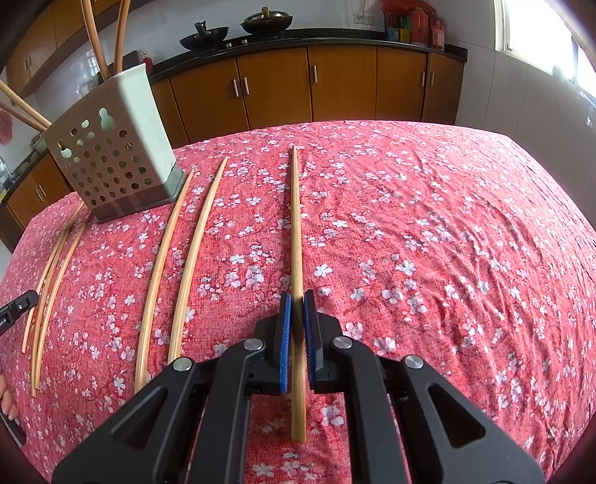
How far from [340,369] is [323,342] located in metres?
0.01

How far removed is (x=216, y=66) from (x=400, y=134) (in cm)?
114.0

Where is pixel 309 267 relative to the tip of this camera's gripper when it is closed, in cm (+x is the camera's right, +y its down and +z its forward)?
(0.6, -2.0, 1.7)

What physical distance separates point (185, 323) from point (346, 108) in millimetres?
1436

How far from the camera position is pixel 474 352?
3.65 inches

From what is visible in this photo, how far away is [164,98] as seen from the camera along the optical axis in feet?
3.08

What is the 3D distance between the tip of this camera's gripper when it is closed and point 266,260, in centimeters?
4.0

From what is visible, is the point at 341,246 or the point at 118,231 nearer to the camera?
the point at 341,246

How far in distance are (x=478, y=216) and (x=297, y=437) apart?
0.22 meters

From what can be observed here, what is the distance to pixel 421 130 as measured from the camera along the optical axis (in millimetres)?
287

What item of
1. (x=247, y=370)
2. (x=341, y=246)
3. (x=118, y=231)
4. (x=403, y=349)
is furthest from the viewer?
(x=118, y=231)

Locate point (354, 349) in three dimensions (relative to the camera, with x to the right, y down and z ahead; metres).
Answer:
(0.019, 0.035, 0.069)

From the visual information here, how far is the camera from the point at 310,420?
0.09 meters

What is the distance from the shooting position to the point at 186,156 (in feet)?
0.91

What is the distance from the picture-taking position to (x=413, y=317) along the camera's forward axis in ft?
0.38

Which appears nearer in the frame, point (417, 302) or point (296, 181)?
point (417, 302)

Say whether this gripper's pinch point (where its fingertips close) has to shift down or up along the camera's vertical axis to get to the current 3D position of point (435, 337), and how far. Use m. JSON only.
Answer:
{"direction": "down", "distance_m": 0.018}

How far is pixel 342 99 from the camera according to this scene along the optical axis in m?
1.17

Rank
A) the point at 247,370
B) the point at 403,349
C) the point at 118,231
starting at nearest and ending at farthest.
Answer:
the point at 247,370, the point at 403,349, the point at 118,231

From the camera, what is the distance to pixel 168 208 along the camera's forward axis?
20.5cm

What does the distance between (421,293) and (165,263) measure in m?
0.18

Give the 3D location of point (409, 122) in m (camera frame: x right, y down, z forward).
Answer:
(0.186, -0.197, 0.310)

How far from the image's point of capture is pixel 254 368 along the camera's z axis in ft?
0.21

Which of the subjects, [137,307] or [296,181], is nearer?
[137,307]

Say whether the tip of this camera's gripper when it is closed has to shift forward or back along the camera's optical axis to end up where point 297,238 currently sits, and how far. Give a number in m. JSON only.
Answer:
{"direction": "forward", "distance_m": 0.029}

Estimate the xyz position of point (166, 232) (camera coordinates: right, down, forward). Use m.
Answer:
(-0.111, -0.008, 0.172)

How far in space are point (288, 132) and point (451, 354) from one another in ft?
0.99
